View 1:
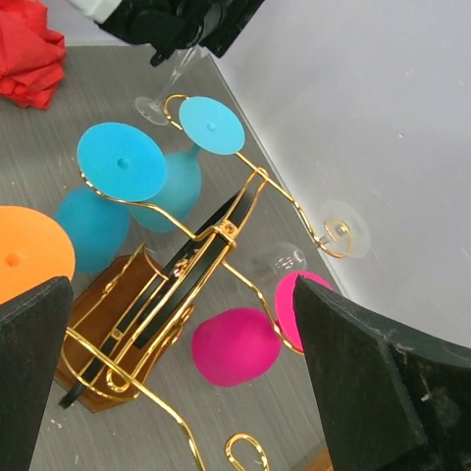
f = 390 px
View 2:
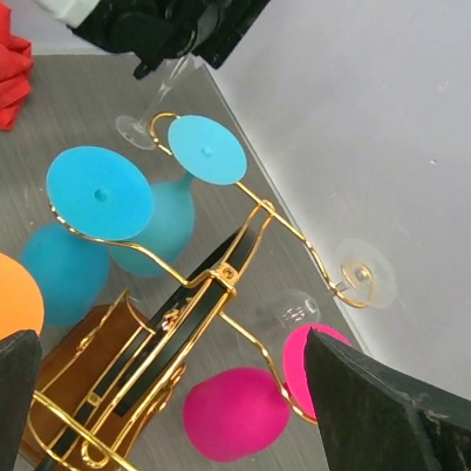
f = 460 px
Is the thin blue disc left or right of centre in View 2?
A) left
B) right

A

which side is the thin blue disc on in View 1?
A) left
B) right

A

